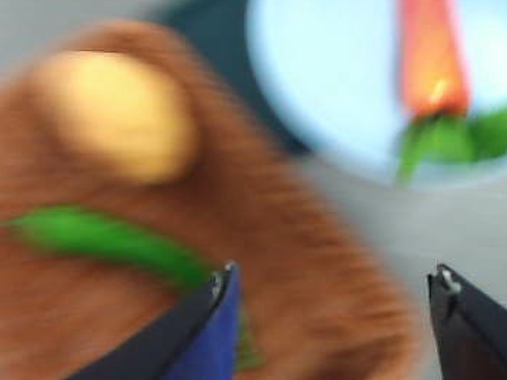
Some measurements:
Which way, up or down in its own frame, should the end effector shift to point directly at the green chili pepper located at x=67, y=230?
down
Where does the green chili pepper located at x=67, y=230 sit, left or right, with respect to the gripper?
left
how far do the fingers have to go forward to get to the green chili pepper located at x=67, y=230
10 inches
